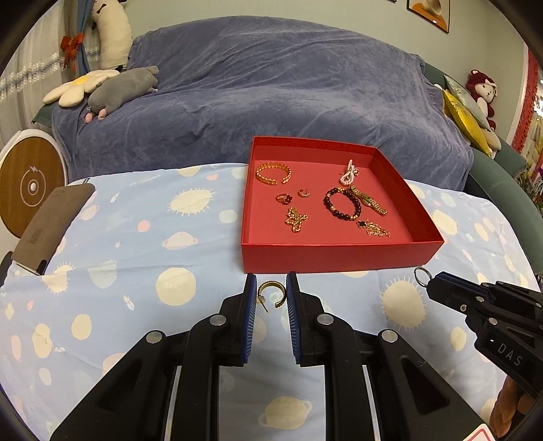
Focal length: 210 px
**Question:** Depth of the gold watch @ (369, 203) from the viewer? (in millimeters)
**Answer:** About 301 mm.

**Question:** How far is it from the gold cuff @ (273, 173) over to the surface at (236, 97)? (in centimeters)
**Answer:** About 57.4 cm.

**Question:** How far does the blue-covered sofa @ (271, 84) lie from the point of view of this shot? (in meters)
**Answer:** About 0.854 m.

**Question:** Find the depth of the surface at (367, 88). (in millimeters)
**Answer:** About 889 mm.

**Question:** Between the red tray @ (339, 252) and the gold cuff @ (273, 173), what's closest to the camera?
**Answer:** The red tray.

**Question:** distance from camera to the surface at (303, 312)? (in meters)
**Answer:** About 0.082 m.

